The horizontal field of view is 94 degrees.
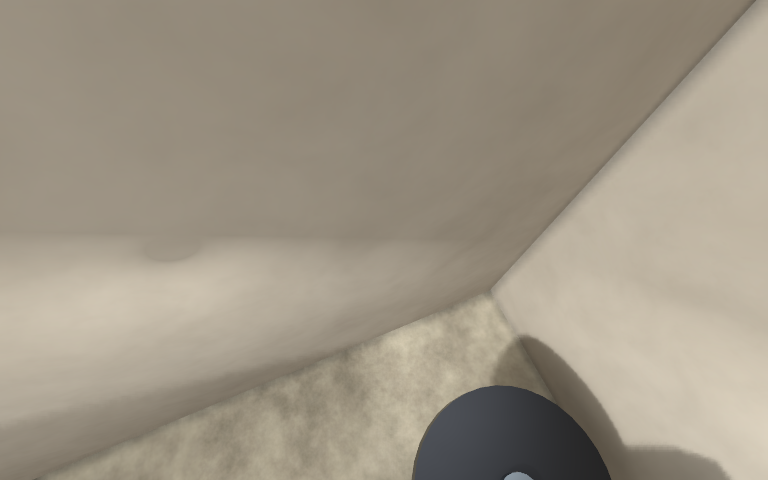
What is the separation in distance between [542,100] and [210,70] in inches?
23.02

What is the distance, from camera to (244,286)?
83.4 centimetres

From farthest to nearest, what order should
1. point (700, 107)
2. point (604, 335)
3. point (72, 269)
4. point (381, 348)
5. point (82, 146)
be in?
point (381, 348) → point (604, 335) → point (700, 107) → point (72, 269) → point (82, 146)

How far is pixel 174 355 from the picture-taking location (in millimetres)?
1003

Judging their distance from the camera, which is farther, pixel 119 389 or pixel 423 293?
pixel 423 293

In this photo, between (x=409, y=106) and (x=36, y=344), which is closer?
(x=409, y=106)

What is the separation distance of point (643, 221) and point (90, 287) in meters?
1.348

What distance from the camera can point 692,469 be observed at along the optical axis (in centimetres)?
117.9

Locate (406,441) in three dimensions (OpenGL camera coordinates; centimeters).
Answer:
(10.3, -91.9, -165.1)

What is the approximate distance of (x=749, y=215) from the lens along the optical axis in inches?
32.47

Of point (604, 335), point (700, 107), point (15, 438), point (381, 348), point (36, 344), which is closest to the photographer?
point (36, 344)

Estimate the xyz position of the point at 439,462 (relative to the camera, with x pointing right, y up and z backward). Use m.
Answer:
(0.185, -0.741, -1.206)

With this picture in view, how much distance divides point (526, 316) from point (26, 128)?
1.847 m

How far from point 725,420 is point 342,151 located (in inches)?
51.26

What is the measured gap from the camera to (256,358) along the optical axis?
1334mm

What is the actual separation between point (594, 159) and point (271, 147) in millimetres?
945

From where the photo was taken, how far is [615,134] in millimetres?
966

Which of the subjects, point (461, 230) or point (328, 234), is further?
point (461, 230)

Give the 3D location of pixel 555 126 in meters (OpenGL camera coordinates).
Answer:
(0.379, 0.251, -0.800)

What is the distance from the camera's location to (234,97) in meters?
0.431

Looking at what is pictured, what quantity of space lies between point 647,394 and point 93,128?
163.5 centimetres

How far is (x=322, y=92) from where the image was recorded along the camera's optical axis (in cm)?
47.6

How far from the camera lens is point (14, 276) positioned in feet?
1.724
